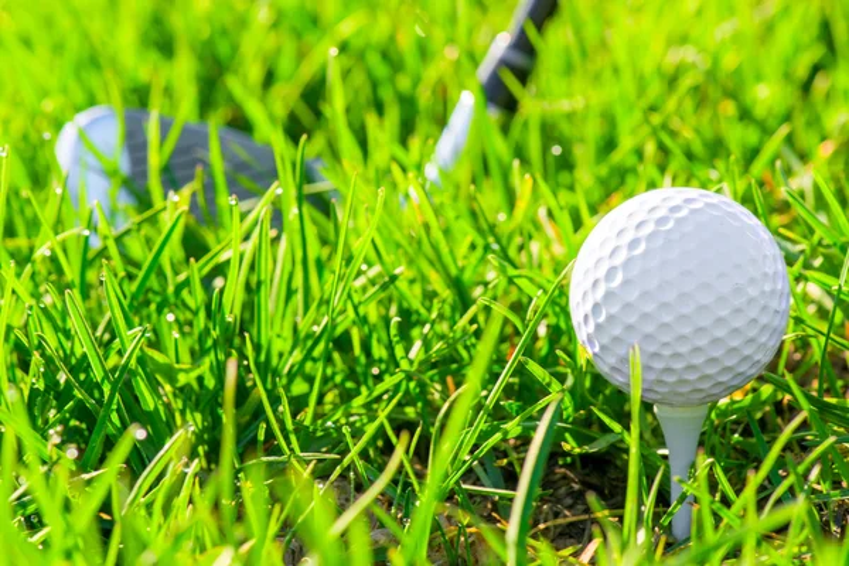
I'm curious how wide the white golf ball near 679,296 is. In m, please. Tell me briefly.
Best guess: 0.042 m.
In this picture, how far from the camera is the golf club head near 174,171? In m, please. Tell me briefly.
About 0.457 m from the camera.
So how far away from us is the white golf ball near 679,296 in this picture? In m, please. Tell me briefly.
Somewhere near 0.291 m.
